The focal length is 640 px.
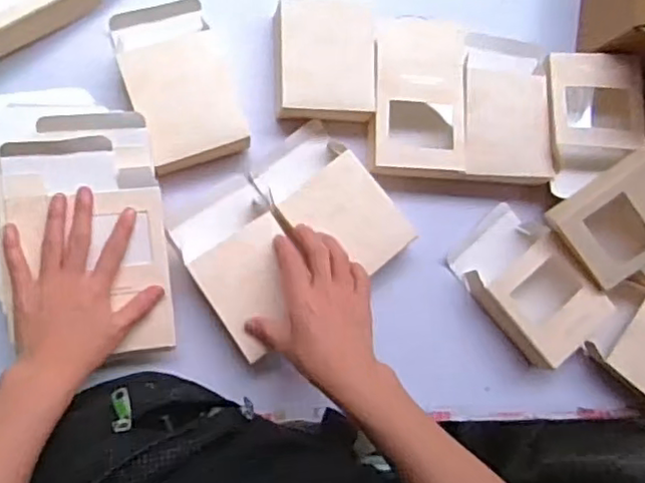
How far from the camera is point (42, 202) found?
1.701 ft

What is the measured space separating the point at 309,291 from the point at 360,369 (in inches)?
3.16

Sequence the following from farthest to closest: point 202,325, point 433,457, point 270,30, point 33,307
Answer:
point 270,30 → point 202,325 → point 33,307 → point 433,457

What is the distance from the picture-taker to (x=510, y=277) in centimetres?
62.6

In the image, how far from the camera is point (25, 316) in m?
0.493

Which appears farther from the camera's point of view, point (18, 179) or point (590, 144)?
point (590, 144)

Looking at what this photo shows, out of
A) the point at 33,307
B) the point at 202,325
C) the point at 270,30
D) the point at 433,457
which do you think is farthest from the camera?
the point at 270,30

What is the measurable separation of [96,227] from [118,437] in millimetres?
177

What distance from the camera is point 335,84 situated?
60.1 cm

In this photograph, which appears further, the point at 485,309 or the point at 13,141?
the point at 485,309

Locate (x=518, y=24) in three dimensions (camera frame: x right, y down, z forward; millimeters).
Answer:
(209, -232, 696)

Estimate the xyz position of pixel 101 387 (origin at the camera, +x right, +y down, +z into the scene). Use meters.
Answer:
(-0.182, 0.120, 0.515)

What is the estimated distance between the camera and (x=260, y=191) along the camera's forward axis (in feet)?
1.988

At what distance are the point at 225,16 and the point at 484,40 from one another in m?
0.269

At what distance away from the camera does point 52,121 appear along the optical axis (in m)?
0.521

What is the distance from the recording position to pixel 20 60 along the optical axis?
0.572 metres

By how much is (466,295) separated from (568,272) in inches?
3.90

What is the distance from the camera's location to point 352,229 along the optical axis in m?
0.600

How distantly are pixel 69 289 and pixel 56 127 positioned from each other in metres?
0.135

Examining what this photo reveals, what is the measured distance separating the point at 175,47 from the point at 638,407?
0.573 metres

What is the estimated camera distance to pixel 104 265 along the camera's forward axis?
526mm

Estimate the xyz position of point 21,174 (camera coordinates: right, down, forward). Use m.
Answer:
(-0.246, -0.055, 0.514)

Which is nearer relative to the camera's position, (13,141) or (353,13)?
(13,141)
